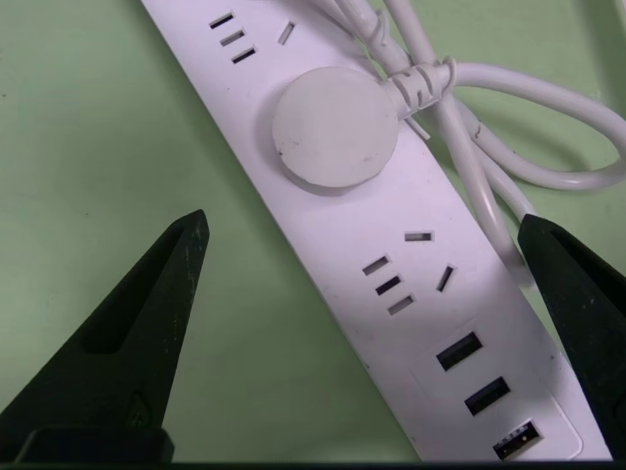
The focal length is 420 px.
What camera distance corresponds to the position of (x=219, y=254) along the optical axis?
0.147 meters

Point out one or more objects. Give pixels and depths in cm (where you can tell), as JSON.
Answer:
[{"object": "looped cord", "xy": [539, 143]}, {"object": "green tray", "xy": [43, 131], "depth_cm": 15.3}]

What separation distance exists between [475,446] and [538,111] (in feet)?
0.392

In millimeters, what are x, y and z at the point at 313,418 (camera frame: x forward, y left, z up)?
(140, 0, -61)

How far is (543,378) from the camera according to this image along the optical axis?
11.2cm

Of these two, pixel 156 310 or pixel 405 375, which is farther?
pixel 405 375

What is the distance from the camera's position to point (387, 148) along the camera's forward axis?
104 mm

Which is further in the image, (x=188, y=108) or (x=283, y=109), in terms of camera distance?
(x=188, y=108)

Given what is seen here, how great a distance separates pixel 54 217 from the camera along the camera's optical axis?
148 millimetres

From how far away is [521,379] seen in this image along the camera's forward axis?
0.366ft

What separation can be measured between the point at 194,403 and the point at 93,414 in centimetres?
8.1

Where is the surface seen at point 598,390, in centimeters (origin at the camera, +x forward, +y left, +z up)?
(8.4, -5.9, -3.2)

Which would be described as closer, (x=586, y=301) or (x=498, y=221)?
(x=586, y=301)

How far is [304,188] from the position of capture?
4.53 inches

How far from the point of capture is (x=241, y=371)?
0.464ft

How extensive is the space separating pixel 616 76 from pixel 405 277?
0.394 feet

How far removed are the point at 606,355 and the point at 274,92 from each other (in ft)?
0.336

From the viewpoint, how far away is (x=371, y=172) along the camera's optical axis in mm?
103
